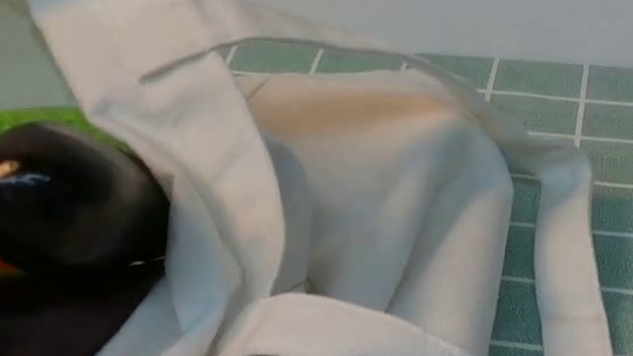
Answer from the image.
### If I drew a straight line from the surface at column 106, row 249 to the surface at column 163, row 64, how long would it be in centimetres?
7.6 cm

### I'm checking: the surface at column 338, row 149 further than 30 cm from the camera? Yes or no?
yes

### Out of the surface at column 163, row 64 and the surface at column 337, row 94, which is closer in?
the surface at column 163, row 64

### Which of these two is further from the camera: the surface at column 537, row 333, the surface at column 106, row 249?
the surface at column 537, row 333

### How far from the surface at column 337, row 94 is the surface at column 338, row 149 in centimetres?
4.0 cm

### Length of the straight line joining the surface at column 573, row 269 and the surface at column 537, row 333 in centimetres?
3.5 cm

### At what distance from the camera does the surface at column 573, row 269 appear in centimetres?
40.3 cm

